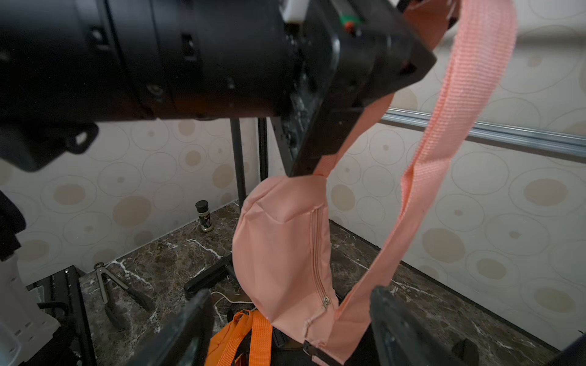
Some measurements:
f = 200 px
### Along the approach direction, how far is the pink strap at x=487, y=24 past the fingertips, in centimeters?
~4 centimeters

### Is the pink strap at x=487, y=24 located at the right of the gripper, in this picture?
yes

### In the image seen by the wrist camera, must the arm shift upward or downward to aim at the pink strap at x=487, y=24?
up

